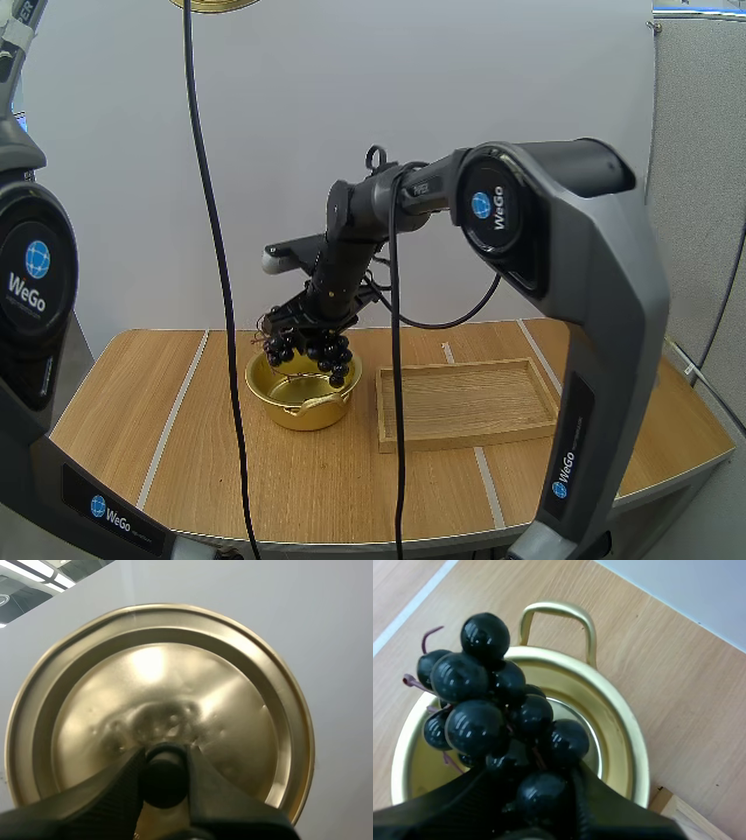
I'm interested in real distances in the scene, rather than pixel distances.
distance from the spot at (324,719) to the spot at (334,617) is roughly 14 cm
From the look of it, the spot at (318,614) is 30 cm from the camera.
The depth of the spot at (260,595) is 30 cm.
The distance between the camera and the spot at (305,586) comes out to 30 cm.
